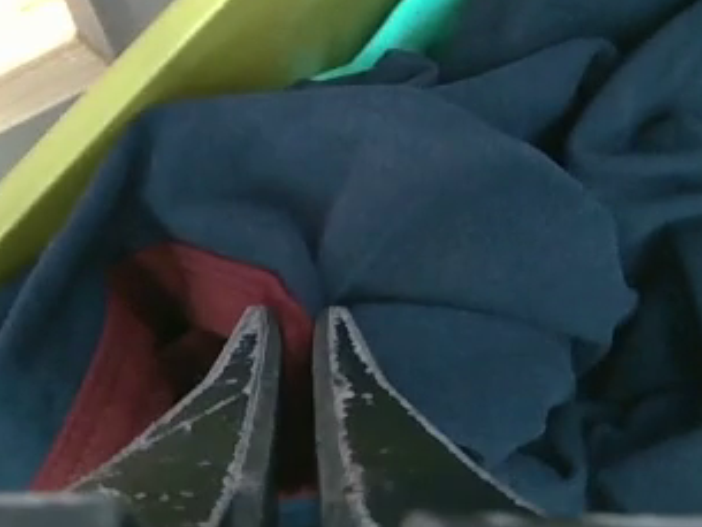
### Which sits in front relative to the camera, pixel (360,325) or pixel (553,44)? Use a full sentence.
Looking at pixel (360,325) and pixel (553,44), what sits nearer the lens is pixel (360,325).

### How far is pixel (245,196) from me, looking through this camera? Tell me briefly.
The depth at pixel (245,196) is 6.5 in.

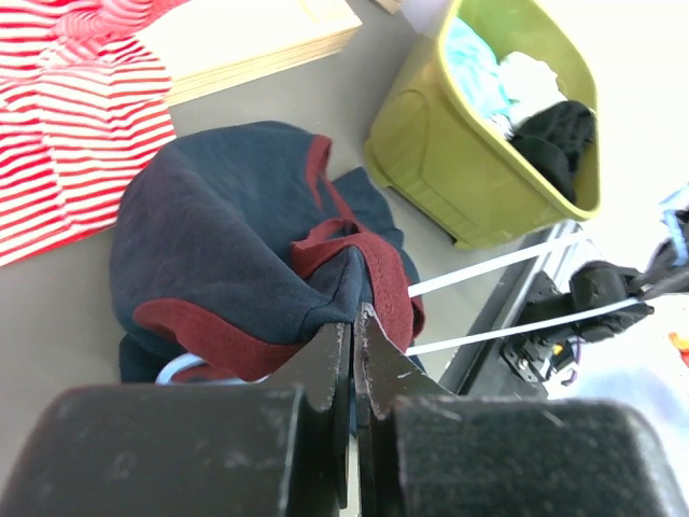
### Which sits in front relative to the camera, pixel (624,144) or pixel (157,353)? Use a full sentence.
Looking at pixel (624,144) and pixel (157,353), what sits nearer the lens is pixel (157,353).

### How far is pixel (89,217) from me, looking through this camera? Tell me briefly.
The depth at pixel (89,217) is 12.6 in.

